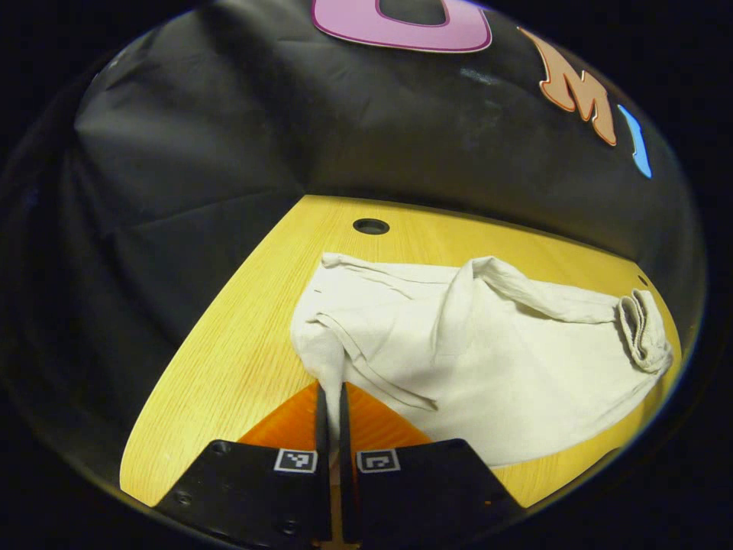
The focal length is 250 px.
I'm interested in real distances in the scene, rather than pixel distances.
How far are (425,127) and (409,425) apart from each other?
442mm

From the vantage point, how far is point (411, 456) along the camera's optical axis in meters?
0.06

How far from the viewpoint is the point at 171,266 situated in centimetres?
40.7

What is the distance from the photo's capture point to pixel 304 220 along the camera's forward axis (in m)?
0.39

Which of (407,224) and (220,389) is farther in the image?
(407,224)

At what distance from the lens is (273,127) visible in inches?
12.81

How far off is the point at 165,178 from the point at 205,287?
0.30 metres

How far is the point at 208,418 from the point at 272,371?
64 millimetres

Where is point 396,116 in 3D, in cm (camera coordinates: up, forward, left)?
(29.5, 32.3, -5.9)

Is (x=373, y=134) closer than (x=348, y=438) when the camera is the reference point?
No

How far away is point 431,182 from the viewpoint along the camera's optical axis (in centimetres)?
42.7

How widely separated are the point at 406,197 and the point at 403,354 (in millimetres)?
383

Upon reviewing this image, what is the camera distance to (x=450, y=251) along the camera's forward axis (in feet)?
1.14

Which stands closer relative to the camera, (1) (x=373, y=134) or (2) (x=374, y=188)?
(1) (x=373, y=134)

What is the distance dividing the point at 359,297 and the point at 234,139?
38.5cm

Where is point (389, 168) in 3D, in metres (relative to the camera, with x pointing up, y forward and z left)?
(0.220, 0.408, -0.047)

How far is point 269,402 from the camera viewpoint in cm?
13.2

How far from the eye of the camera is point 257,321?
196mm

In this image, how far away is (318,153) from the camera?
382 mm

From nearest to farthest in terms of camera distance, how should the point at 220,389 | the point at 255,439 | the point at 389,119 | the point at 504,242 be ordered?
the point at 255,439
the point at 220,389
the point at 389,119
the point at 504,242

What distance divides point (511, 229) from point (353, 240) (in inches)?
14.47

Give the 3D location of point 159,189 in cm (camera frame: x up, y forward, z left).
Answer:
(20.6, 33.7, 41.4)

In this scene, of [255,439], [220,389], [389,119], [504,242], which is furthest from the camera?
[504,242]
